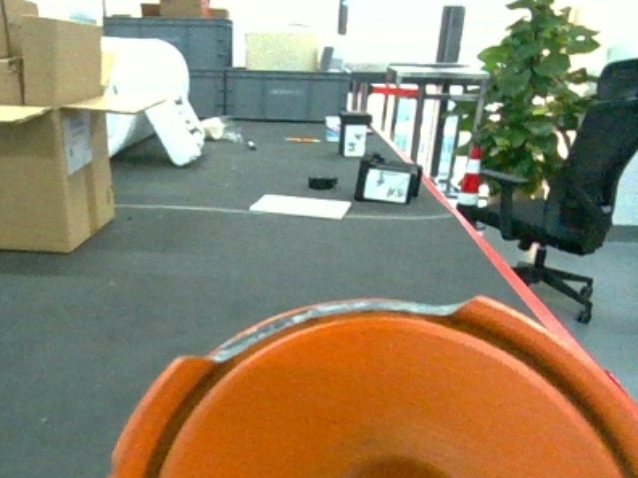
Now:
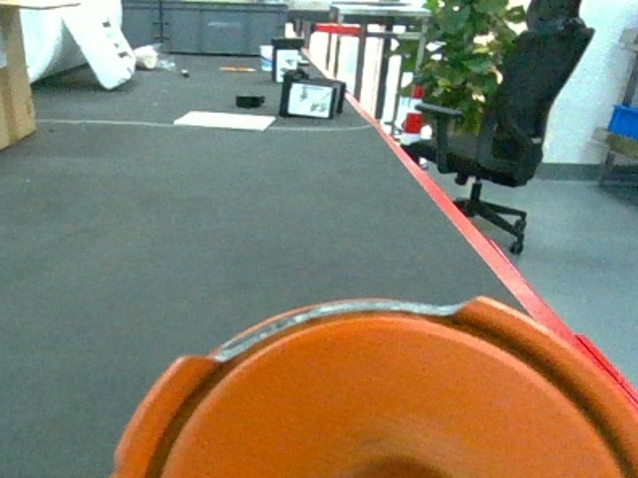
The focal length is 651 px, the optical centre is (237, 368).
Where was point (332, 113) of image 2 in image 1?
[409, 198]
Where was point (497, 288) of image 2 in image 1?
hidden
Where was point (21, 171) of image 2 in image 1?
[105, 270]
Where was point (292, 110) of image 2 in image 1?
[368, 195]
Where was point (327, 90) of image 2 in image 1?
[405, 176]
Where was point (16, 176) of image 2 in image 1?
[101, 276]
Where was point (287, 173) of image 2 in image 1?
[373, 274]
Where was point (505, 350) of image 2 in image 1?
on the gripper
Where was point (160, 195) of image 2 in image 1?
[247, 303]
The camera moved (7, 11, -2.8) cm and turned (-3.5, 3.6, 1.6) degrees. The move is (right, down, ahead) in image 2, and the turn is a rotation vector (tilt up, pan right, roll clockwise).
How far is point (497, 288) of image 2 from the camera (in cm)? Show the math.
Same point in image 1: hidden, so can't triangulate
Estimated depth ≈ 73.9 cm
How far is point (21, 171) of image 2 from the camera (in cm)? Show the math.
Same point in image 1: (105, 270)
Lens distortion: small
Without the rotation = (105, 270) rotated by (3.5, -3.6, -1.6) degrees = (57, 232)
Disparity in y = 232 - 171 = 61 px
Pixels from centre = 232 - 368 = -136 px
Depth = (focal length * move down - pixels from centre * move ahead) / disparity = (651 * 11 - (-136) * (-2.8)) / 61 = (7161 - 380.8) / 61 = 6780.2 / 61 = 111.2 cm
